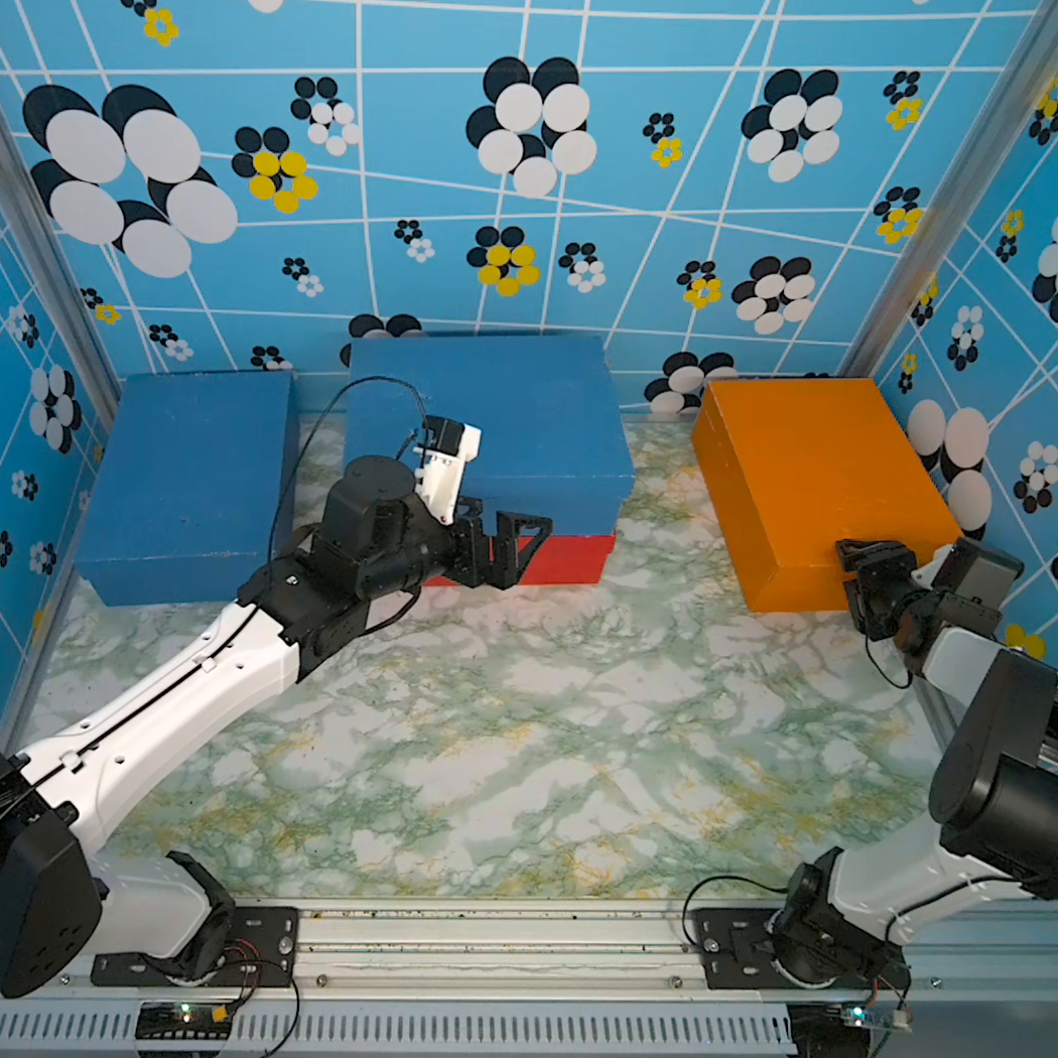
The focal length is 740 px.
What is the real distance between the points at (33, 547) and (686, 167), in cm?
101.1
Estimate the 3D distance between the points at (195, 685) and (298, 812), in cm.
42.6
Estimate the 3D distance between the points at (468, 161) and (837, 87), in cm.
43.7
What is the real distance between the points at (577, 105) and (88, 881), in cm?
90.3
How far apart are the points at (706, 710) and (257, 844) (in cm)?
55.3
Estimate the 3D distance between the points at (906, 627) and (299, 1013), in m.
0.690
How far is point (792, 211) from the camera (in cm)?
98.6
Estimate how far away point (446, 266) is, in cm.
105.9
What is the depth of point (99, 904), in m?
0.448
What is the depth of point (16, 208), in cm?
94.1
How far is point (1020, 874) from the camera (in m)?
0.487
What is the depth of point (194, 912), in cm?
62.6
